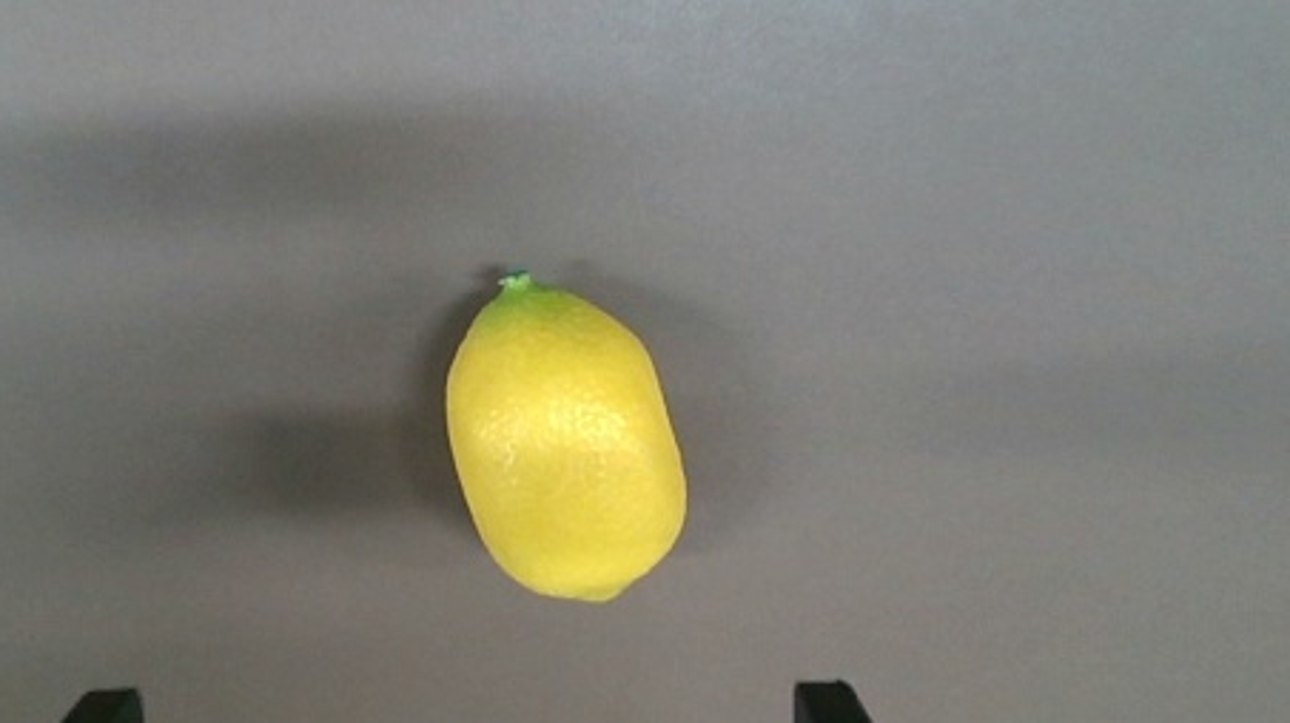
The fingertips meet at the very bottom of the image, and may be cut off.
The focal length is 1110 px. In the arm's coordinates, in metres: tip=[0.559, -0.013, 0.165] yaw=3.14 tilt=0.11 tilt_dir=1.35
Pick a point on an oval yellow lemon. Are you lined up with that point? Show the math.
Oval yellow lemon: pixel (565, 436)
Going straight down, the gripper lands at: (507, 433)
Gap right in the image: about 0.015 m
Gap up in the image: about 0.000 m
Image right, in the arm's axes = (cos(yaw), sin(yaw)) = (cos(3.14), sin(3.14)) = (-1.000, 0.002)
Image up, in the arm's axes = (-sin(yaw), cos(yaw)) = (-0.002, -1.000)
Move = gap right * image right + gap up * image up = 0.015 * (-1.000, 0.002) + 0.000 * (-0.002, -1.000) = (-0.015, 0.000) m
New position = tip + move = (0.559, -0.013) + (-0.015, 0.000) = (0.544, -0.013) m
Length of the move = sqrt((-0.015)^2 + 0.000^2) = 0.015 m
Lined up (within 0.02 m)? 0.015 < 0.02, so yes
